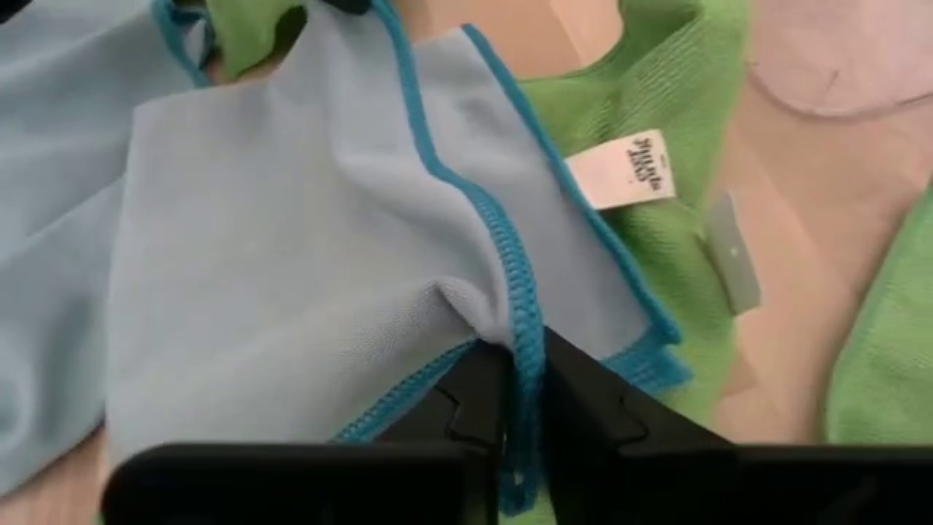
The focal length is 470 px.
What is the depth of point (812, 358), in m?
0.16
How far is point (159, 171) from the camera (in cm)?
20.1
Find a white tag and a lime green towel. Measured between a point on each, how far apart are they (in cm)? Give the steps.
White tag: at (623, 175), depth ≈ 15.2 cm
Lime green towel: at (879, 413), depth ≈ 14.2 cm
Offset across the image ≈ 10.6 cm
Depth offset = 15.2 − 14.2 = 1.0 cm
Distance = √(offset across the image² + depth offset²) = √(10.6² + 1.0²) = 10.6 cm
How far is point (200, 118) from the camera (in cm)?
21.1
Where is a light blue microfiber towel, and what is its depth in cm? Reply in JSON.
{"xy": [341, 245], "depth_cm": 17.1}
